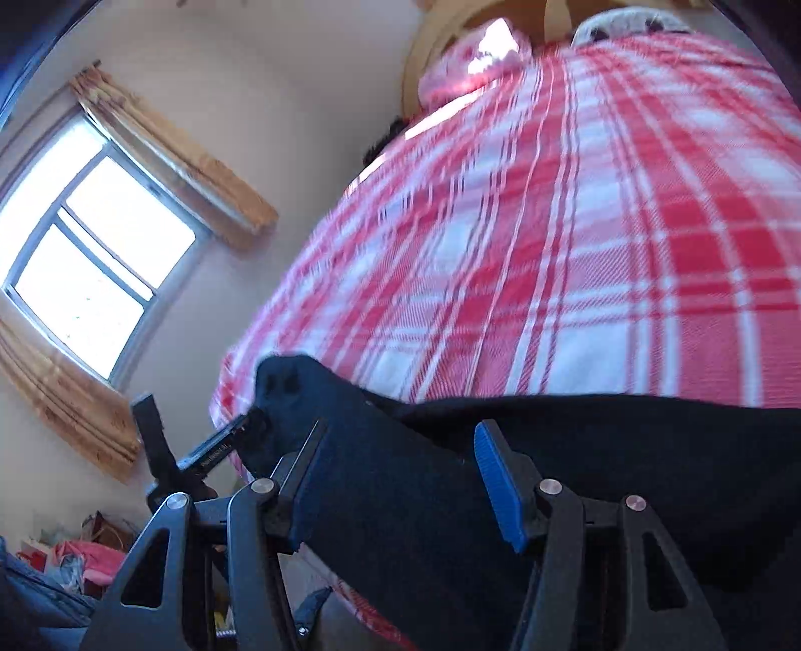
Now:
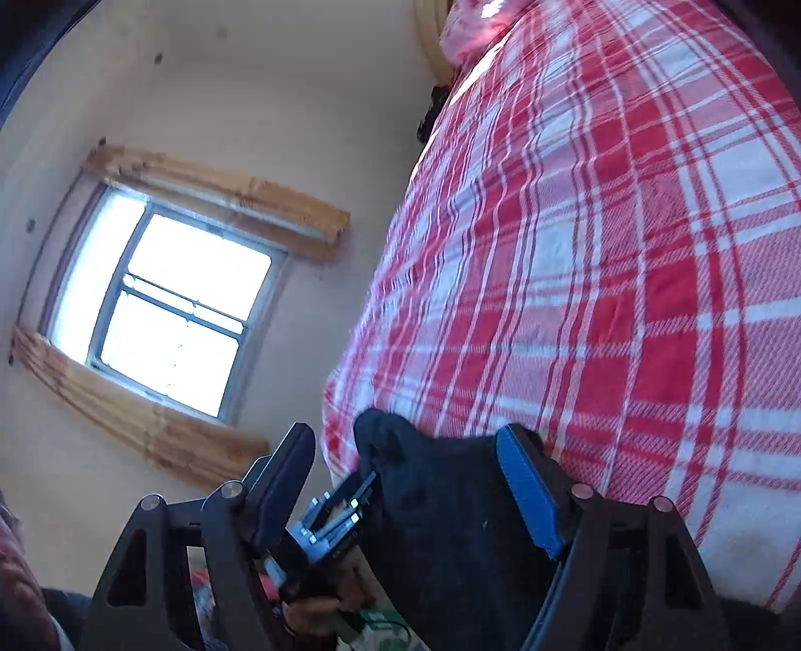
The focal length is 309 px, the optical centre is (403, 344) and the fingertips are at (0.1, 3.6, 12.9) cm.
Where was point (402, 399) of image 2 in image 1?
[306, 347]
